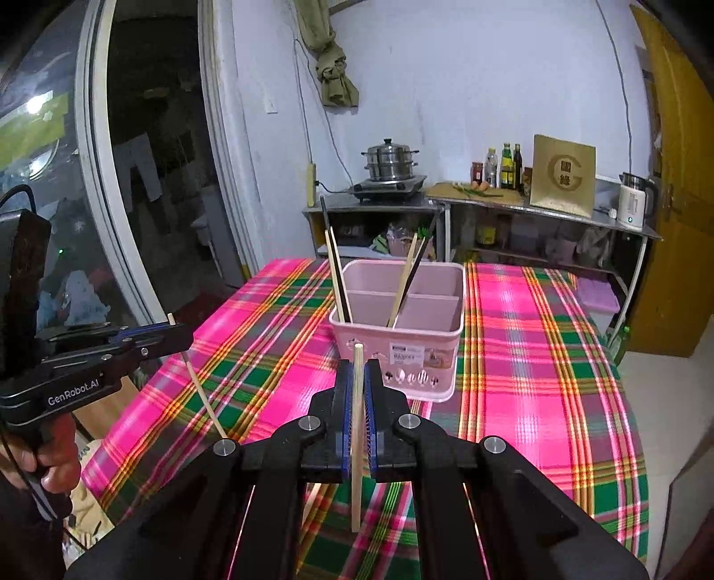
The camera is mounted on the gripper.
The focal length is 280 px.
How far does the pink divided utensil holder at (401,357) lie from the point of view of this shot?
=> Roughly 12 in.
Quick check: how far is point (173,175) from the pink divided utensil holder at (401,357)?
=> Roughly 125 in.
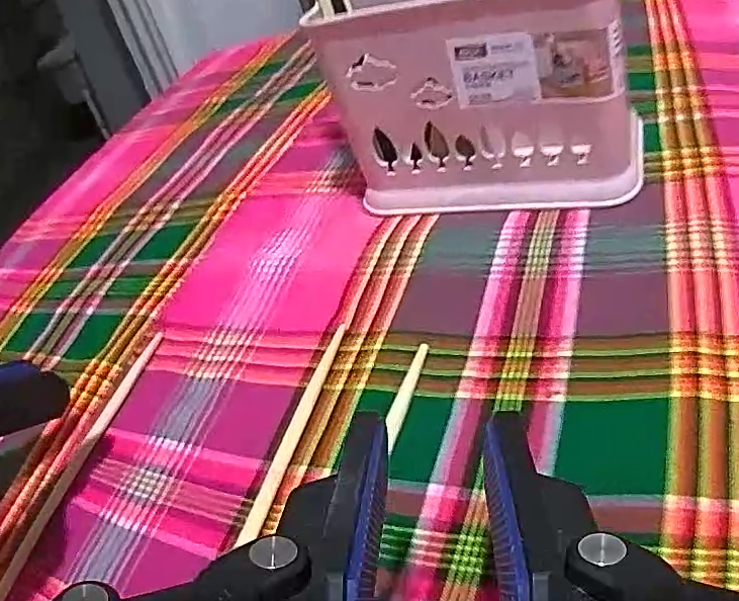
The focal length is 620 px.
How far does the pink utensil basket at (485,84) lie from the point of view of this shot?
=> Roughly 10 in.
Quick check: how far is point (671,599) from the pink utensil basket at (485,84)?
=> Roughly 9 in.
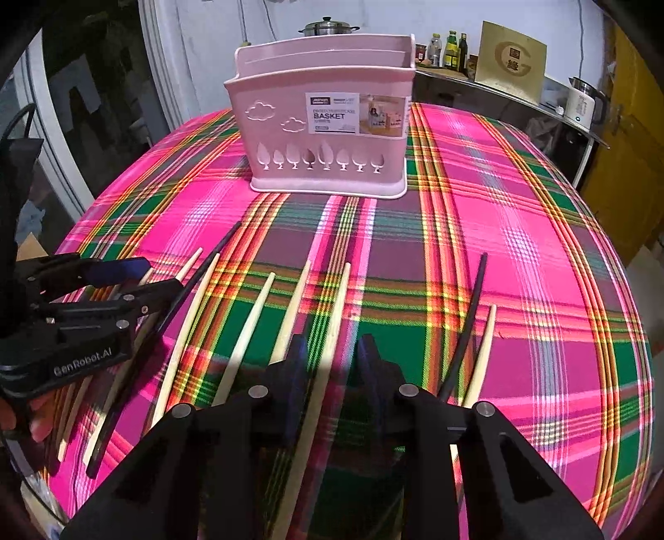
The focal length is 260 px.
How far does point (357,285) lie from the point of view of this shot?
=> Roughly 6 in.
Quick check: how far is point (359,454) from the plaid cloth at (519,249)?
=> Roughly 7 in.
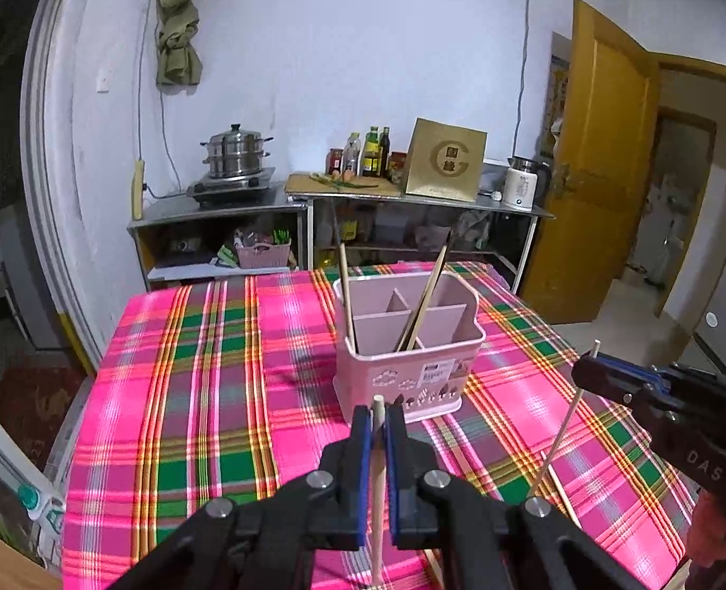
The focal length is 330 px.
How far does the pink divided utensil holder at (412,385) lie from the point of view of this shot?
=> Roughly 13 in.
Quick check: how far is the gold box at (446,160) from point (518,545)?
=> Roughly 51 in.
